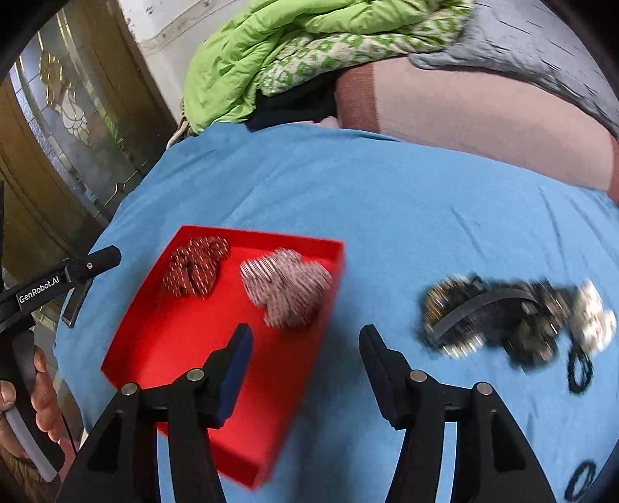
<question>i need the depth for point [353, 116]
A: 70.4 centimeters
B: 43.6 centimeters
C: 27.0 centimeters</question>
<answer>B: 43.6 centimeters</answer>
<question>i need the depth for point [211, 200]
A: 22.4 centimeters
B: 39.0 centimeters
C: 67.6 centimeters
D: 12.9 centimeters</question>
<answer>B: 39.0 centimeters</answer>
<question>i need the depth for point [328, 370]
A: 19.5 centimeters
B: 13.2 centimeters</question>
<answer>A: 19.5 centimeters</answer>
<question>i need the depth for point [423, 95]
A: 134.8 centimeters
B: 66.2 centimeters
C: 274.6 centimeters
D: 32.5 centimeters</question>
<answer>D: 32.5 centimeters</answer>
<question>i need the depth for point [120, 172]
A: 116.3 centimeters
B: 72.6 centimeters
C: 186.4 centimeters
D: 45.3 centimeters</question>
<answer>B: 72.6 centimeters</answer>
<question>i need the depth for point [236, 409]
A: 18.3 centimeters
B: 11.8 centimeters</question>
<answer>A: 18.3 centimeters</answer>
